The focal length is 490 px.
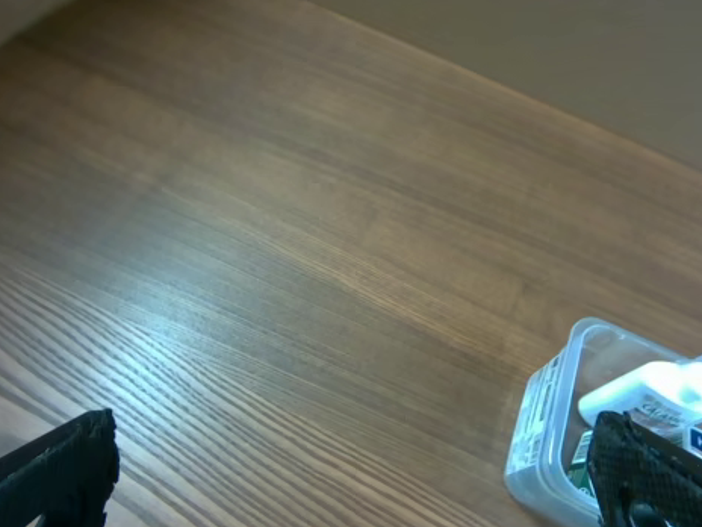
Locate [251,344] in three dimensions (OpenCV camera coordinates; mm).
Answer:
(-83, 68, 415)

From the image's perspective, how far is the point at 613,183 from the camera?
0.572 m

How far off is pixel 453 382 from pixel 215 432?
0.652 feet

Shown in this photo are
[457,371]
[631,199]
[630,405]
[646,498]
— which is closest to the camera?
[646,498]

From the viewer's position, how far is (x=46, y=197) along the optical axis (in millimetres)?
461

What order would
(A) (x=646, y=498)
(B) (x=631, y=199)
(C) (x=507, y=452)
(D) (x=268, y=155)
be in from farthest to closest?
(B) (x=631, y=199), (D) (x=268, y=155), (C) (x=507, y=452), (A) (x=646, y=498)

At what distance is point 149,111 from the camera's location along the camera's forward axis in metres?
0.533

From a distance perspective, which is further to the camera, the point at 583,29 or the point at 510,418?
the point at 583,29

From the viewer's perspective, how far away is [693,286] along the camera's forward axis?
0.511 metres

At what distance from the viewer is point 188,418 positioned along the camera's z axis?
1.239ft

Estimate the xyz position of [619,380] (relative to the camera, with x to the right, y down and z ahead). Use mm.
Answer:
(200, 87, 361)

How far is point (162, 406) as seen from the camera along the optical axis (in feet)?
1.246

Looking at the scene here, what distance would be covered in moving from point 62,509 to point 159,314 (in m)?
0.354

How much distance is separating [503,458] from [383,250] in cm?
21.2

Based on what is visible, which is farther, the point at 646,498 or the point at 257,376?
the point at 257,376

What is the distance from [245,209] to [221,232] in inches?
1.37

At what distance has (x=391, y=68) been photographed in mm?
622

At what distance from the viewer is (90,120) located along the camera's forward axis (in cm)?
51.5

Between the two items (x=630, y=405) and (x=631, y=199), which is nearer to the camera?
(x=630, y=405)

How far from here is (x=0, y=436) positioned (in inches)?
13.92

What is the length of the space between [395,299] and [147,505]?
255 mm

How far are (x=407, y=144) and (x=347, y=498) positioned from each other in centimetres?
37.3

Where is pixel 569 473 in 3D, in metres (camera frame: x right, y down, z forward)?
(0.173, 0.166, 0.384)
